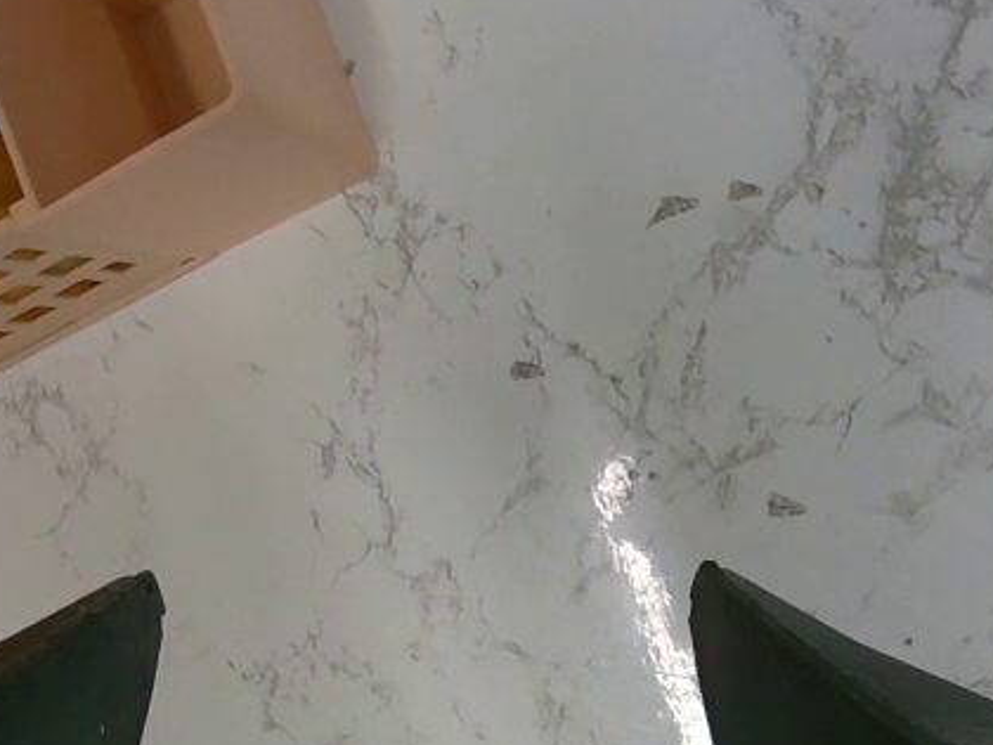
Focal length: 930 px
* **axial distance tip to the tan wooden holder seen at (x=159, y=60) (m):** 0.222
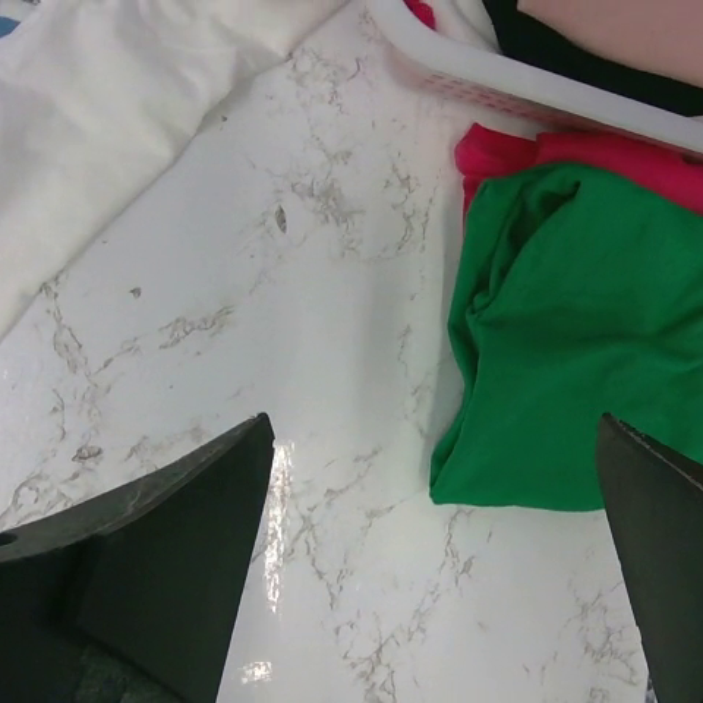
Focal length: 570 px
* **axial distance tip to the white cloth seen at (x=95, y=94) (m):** 0.191
